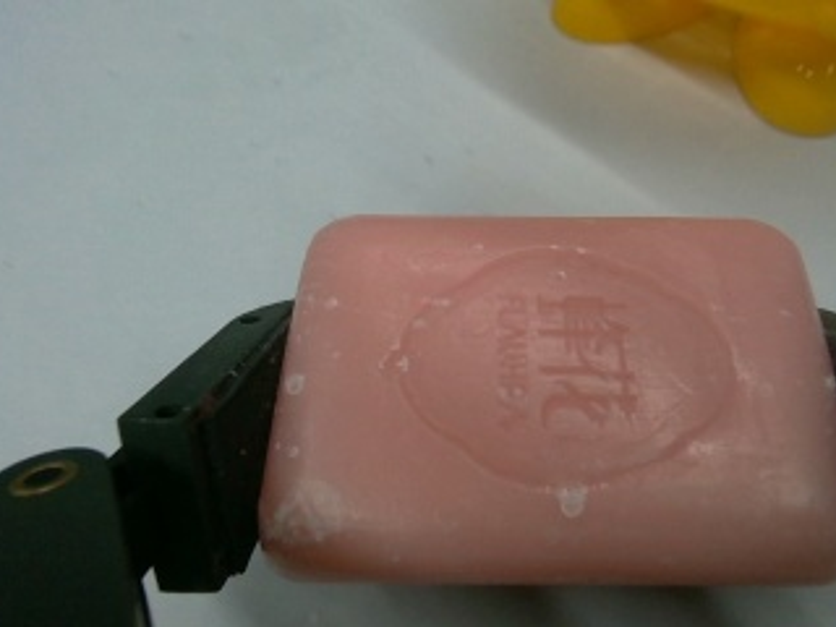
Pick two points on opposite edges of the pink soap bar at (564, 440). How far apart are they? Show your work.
Real span ≈ 4.9 cm
Opposite edges: (563, 580), (567, 219)
Span in the image = √((567 − 563)² + (580 − 219)²) = 361 px
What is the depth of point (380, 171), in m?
0.14
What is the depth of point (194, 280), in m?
0.13
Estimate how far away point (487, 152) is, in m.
0.14
